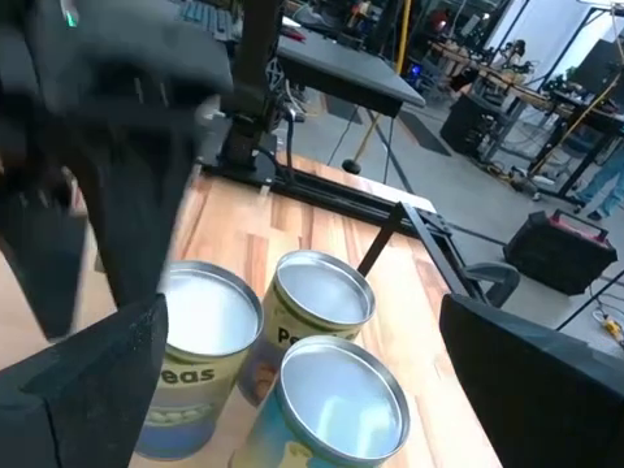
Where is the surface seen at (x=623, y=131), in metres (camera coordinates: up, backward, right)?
(0.785, -3.468, 2.381)

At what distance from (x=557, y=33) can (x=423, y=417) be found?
4887 millimetres

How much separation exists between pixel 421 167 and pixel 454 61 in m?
1.86

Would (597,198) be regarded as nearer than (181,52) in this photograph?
No

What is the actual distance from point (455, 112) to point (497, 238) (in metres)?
1.78

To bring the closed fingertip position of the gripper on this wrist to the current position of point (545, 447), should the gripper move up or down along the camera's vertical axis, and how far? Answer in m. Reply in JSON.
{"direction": "down", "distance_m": 0.018}

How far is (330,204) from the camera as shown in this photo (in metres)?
0.67

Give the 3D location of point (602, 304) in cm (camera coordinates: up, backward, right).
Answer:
(-43.4, -273.2, 176.1)

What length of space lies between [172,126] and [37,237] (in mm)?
113

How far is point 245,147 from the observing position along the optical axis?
0.62m

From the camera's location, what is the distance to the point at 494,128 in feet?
13.22

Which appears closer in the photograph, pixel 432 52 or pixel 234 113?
pixel 234 113

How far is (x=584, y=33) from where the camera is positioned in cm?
407.3

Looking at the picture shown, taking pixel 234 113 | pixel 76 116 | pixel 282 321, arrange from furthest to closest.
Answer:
pixel 234 113 → pixel 282 321 → pixel 76 116

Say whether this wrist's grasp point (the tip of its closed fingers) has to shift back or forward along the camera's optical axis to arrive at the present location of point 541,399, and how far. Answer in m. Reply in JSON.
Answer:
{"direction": "back", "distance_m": 0.032}

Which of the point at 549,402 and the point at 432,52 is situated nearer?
the point at 549,402

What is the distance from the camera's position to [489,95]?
407.1 cm

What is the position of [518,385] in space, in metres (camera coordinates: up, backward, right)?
(-0.029, -0.083, 0.039)

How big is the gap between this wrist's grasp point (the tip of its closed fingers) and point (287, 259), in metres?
0.17

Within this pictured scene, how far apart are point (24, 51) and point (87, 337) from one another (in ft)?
0.47

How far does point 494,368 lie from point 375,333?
0.40 meters

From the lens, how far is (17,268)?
0.648ft

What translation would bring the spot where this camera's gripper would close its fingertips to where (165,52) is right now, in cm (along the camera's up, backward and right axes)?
(7.9, -2.5, -4.8)

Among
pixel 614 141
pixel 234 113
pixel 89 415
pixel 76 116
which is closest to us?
pixel 89 415

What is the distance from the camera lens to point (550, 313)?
2.38 meters

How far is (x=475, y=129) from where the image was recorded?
160.67 inches

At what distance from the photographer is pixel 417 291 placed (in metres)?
0.59
